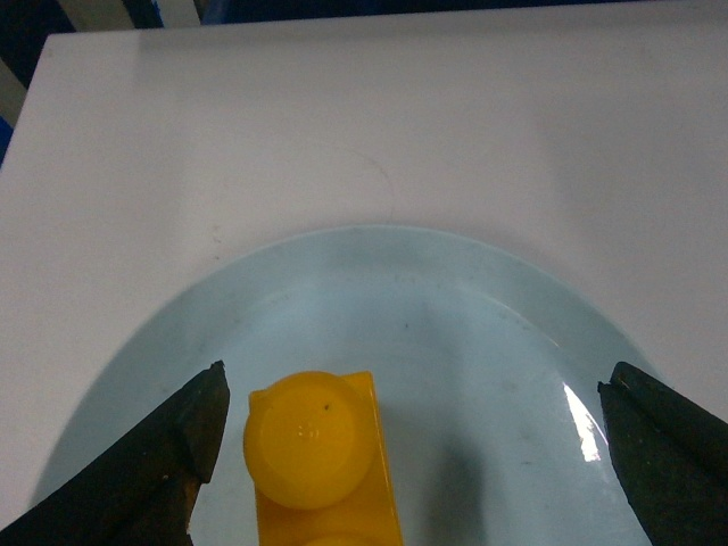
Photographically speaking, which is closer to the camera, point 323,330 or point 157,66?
point 323,330

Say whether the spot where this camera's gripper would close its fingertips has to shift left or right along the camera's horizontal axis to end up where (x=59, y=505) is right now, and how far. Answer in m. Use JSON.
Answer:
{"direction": "left", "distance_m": 0.053}

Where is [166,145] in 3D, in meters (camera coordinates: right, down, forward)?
(-0.096, -0.064, 0.212)

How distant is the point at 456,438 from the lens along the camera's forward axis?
146 millimetres

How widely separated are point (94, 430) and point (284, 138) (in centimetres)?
14.2

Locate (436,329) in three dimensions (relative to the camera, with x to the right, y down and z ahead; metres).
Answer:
(0.022, 0.016, 0.161)

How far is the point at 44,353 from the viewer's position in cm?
16.5

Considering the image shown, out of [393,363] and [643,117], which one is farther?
[643,117]

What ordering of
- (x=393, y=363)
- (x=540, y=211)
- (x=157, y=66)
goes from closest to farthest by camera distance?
(x=393, y=363)
(x=540, y=211)
(x=157, y=66)

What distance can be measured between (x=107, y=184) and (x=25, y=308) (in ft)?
0.20

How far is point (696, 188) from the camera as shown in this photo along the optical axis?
0.20 metres

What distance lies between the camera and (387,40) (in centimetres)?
24.3

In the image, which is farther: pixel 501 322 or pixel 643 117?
pixel 643 117

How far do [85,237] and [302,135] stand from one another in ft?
0.34

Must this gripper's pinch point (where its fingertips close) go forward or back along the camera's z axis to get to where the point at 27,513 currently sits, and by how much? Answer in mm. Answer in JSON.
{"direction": "back", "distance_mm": 36}

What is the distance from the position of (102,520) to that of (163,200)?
0.522 feet

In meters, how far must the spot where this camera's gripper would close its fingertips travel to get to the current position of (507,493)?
0.07

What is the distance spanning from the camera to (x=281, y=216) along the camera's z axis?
191 mm

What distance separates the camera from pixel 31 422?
0.15 meters

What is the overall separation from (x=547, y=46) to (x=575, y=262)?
13.2 cm

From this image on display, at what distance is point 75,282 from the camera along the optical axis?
17.9cm

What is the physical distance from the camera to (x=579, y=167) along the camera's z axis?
203 mm

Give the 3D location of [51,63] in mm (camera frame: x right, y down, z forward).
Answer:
(-169, -116, 239)

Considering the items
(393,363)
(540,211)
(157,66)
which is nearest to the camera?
(393,363)

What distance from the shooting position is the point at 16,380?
160mm

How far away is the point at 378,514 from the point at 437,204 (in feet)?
0.44

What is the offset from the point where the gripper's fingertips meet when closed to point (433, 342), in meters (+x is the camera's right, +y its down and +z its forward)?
(0.012, -0.002, 0.059)
